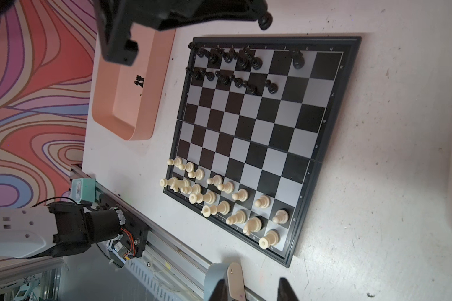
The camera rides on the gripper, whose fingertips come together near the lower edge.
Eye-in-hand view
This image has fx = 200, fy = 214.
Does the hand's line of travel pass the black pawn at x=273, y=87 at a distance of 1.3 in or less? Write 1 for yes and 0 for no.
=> 0
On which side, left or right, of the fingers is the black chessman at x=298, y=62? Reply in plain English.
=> Relative to the end effector, the black chessman at x=298, y=62 falls on the right.
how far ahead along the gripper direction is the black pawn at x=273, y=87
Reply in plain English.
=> The fingertips would draw level with the black pawn at x=273, y=87 after a forward move of 20.1 cm.
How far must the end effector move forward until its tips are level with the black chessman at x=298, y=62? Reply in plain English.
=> The gripper's remaining advance to be level with the black chessman at x=298, y=62 is 19.7 cm.
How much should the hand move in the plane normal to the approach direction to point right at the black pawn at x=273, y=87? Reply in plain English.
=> To line the gripper up with the black pawn at x=273, y=87 in its own frame, it should move 3.1 cm to the right and 6.9 cm up.
